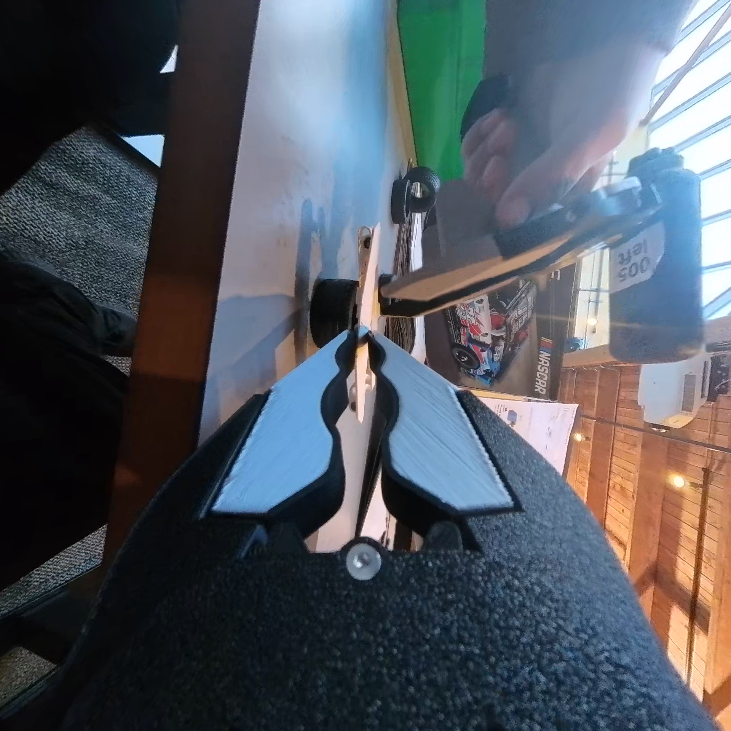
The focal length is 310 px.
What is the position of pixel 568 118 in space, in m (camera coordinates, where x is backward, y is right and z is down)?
(-0.146, 0.097, -0.118)

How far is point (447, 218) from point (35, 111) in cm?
24.9

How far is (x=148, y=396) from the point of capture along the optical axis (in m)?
0.101

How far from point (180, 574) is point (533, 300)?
0.593 m

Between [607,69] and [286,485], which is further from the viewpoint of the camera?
[607,69]

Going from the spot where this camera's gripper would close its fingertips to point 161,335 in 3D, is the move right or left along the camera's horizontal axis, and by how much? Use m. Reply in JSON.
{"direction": "left", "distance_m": 0.066}

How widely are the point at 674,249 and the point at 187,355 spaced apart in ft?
0.804

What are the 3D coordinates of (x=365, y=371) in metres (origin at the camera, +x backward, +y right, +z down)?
(-0.153, 0.000, 0.003)

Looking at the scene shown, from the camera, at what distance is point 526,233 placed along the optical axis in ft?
0.493

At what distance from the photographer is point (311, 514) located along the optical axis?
0.069 meters

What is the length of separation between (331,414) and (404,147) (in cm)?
37.3

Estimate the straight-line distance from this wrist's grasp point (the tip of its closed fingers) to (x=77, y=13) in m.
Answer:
0.238

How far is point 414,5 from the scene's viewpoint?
0.241 metres

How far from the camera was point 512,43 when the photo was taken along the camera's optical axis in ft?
0.512

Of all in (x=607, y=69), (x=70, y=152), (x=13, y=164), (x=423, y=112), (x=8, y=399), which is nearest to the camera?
(x=607, y=69)

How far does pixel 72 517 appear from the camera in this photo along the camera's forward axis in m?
0.195

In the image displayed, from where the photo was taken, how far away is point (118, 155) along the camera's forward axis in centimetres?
68.3

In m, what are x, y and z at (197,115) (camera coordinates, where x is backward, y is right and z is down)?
(-0.102, -0.056, -0.083)

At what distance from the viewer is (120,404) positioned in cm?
22.5

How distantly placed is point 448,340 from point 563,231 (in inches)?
16.39

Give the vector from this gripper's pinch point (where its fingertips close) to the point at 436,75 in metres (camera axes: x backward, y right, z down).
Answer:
(-0.141, 0.069, -0.263)

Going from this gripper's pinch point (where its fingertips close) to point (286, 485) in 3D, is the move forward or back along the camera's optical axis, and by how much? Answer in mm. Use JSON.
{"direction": "back", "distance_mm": 85}

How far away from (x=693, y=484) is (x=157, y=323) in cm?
499.1

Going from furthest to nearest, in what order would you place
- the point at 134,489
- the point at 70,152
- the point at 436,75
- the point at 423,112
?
the point at 70,152 → the point at 423,112 → the point at 436,75 → the point at 134,489

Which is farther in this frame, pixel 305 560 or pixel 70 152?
pixel 70 152

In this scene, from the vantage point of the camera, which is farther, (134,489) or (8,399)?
(8,399)

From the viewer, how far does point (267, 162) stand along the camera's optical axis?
0.389 ft
